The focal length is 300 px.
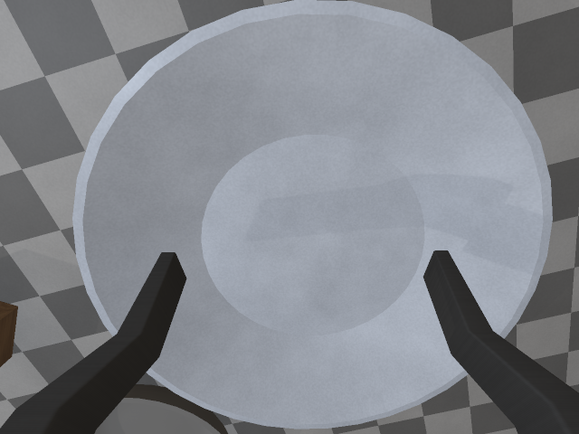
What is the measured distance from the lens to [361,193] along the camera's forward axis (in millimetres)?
113

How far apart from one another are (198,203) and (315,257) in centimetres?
5.0

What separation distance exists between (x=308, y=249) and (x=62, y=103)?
0.328 ft

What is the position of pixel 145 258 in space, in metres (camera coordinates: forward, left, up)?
(0.114, 0.052, -0.015)

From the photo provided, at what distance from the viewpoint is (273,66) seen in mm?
87

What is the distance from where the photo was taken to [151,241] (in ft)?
0.371

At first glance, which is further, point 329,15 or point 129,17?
point 129,17

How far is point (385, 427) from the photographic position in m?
0.167

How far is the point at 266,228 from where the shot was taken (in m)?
0.119

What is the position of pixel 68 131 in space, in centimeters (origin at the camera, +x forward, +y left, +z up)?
(11.2, 7.7, 3.0)

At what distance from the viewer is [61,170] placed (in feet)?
0.384

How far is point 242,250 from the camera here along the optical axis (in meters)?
0.123

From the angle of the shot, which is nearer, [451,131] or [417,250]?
[451,131]

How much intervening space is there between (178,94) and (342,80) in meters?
0.048

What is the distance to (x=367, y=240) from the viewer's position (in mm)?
120

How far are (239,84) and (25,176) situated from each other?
0.297ft
